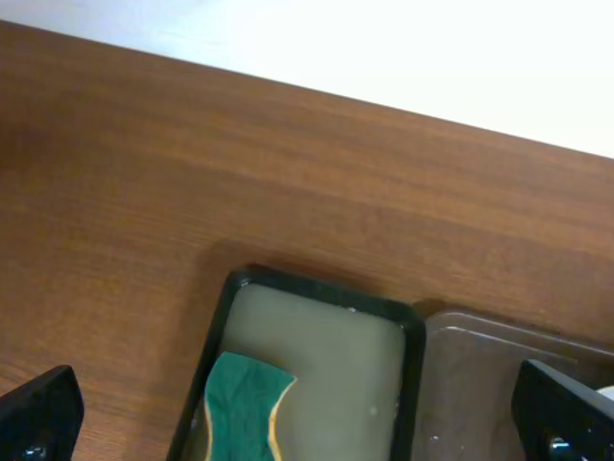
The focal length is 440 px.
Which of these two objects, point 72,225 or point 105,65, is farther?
point 105,65

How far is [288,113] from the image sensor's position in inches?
21.75

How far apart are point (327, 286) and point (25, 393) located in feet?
1.158

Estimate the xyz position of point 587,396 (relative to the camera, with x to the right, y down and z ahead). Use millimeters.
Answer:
(49, 29, 76)

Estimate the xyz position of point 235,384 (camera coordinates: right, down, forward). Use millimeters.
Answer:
(-61, 130, 370)

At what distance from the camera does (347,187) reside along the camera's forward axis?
51.0 centimetres

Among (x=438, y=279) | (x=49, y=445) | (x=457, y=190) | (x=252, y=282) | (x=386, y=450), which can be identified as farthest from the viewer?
(x=457, y=190)

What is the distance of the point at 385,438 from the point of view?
1.270 ft

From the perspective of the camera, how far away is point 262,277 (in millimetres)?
431

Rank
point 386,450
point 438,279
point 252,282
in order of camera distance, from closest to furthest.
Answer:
point 386,450, point 252,282, point 438,279

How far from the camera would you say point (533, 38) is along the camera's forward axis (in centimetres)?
45.4

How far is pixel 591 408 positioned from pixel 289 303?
0.368 metres

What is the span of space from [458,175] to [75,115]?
464 mm

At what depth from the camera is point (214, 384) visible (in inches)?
14.60

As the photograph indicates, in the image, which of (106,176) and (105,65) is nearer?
(106,176)

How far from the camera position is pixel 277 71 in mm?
565

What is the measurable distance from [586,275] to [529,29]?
273mm

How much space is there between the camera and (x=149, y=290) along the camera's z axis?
1.403 ft

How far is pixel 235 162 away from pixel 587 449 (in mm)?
471

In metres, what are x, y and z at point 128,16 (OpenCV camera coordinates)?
(-0.220, -0.262, 0.535)

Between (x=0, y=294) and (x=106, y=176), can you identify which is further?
(x=106, y=176)

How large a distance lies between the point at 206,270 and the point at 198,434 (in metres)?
0.153

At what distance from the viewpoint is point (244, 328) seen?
0.417 m
